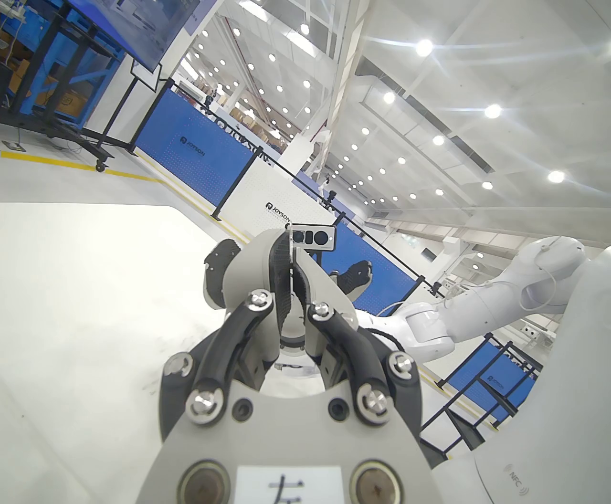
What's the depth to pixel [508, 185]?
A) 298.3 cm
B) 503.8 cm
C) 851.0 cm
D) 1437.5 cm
B)
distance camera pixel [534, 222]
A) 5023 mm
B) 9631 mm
A)
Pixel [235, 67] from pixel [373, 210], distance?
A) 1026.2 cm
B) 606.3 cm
B)
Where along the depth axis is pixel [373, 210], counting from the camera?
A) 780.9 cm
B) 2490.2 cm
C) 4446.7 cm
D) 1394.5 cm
A)
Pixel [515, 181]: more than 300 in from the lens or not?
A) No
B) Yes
A)
